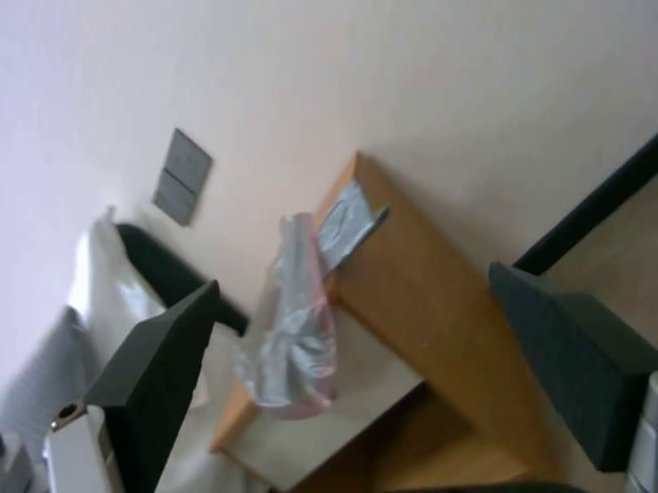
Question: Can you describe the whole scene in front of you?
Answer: You are looking at a tilted view of a room with a pale wall and a piece of wooden furniture with a white front panel. A shiny, crinkled silver item rests on the furniture, and a grey plate is mounted on the wall. White and grey fabric is on the left, and a dark pole is on the right.

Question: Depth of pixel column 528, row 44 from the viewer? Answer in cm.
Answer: 53.4

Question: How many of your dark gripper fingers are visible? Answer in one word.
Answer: Two

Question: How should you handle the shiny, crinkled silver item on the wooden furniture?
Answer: Grip it gently with light pressure, since it looks thin and flexible and could tear or slip.

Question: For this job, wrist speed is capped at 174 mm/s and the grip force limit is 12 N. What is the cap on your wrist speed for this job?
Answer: 174 mm/s

